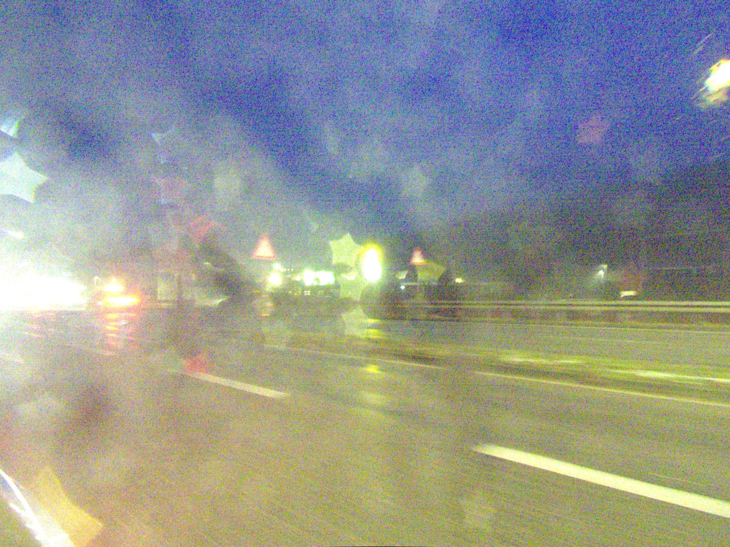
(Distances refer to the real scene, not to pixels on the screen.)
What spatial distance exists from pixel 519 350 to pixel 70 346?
1073 cm

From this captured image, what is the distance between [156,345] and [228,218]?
12.8ft

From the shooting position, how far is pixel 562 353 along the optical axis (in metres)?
8.76

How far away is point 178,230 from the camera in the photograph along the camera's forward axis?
5089cm

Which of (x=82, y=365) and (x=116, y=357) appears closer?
(x=82, y=365)

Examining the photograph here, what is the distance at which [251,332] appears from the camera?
14930mm

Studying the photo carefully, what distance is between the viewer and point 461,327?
15.4m

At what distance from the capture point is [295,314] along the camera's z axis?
81.5 ft

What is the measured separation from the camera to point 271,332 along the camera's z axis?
12.9 meters

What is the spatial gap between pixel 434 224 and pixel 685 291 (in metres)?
10.6

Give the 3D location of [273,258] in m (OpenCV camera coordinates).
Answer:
(-2.71, -0.43, 13.76)

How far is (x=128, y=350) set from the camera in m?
10.8

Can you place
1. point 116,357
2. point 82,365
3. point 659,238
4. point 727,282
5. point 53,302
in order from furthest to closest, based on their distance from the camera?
point 659,238 > point 53,302 > point 727,282 > point 116,357 > point 82,365

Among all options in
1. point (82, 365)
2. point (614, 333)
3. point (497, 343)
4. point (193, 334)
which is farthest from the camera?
point (193, 334)

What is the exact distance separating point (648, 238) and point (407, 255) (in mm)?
55411

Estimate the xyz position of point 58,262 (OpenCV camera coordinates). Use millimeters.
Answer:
(-48625, -1764, 74210)

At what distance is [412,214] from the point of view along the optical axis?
19.6m

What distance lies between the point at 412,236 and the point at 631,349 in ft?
38.4

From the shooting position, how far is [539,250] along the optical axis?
41.2 metres

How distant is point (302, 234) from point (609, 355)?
8673mm

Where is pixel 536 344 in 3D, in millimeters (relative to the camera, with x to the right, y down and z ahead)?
(3894, 1566, 10211)

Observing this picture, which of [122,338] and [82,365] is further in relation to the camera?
[122,338]

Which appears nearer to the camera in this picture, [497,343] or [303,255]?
[497,343]
